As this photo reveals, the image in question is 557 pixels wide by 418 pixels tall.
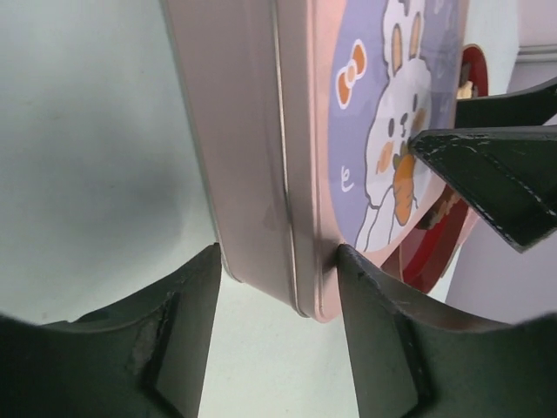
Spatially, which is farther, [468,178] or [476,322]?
[468,178]

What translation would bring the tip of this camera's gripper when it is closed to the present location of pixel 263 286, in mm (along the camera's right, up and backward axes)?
(-7, -18, -11)

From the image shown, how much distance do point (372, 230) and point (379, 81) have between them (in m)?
0.070

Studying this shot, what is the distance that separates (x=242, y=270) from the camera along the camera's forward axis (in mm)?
166

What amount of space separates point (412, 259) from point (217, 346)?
0.333 m

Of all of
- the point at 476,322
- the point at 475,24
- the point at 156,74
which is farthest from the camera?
the point at 475,24

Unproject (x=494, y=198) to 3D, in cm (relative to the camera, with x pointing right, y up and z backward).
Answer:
(11.2, 0.7, -17.7)

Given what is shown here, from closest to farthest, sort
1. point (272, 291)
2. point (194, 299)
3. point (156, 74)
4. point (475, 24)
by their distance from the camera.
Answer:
point (194, 299)
point (156, 74)
point (272, 291)
point (475, 24)

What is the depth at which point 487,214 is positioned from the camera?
17.5 cm

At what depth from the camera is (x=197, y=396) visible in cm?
10.9

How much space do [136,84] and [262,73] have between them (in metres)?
0.052

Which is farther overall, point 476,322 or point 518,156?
point 518,156

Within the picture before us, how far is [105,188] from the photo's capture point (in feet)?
0.412

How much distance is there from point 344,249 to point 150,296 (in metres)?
0.075

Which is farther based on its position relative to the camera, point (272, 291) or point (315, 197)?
point (272, 291)

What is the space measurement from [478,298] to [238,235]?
75.6 centimetres

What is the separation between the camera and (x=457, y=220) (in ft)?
1.718

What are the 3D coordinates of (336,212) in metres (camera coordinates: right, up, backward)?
(0.022, 0.000, -0.134)

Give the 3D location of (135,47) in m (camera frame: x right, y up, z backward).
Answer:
(-0.053, 0.060, -0.123)

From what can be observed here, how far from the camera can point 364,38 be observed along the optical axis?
0.122 m

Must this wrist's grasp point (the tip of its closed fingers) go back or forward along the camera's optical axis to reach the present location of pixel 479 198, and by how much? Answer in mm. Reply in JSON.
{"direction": "forward", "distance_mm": 29}

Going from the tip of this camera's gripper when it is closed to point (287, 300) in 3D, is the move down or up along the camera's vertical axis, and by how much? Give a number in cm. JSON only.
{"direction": "down", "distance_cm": 2.2}

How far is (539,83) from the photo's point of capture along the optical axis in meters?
0.735

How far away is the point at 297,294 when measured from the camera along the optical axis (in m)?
0.146

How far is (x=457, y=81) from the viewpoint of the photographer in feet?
0.741

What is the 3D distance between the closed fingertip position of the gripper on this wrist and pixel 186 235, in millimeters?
45

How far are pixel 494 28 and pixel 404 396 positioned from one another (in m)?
0.620
